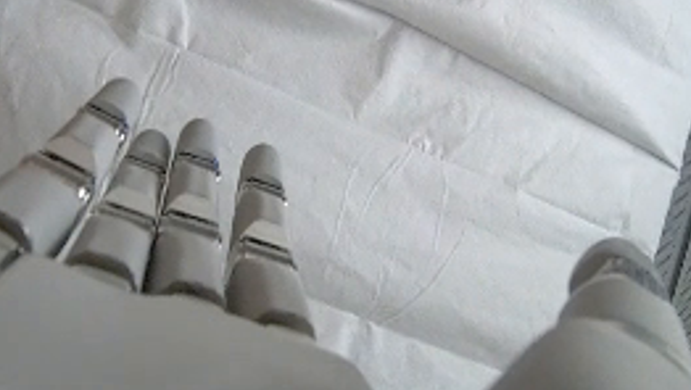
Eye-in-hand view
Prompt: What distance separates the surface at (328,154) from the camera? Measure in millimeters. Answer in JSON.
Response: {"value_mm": 637}

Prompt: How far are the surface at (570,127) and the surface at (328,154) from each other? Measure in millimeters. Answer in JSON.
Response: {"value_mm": 329}

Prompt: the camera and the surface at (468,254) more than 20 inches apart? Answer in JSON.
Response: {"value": true}

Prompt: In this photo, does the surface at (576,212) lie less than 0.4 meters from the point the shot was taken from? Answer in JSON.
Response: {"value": false}

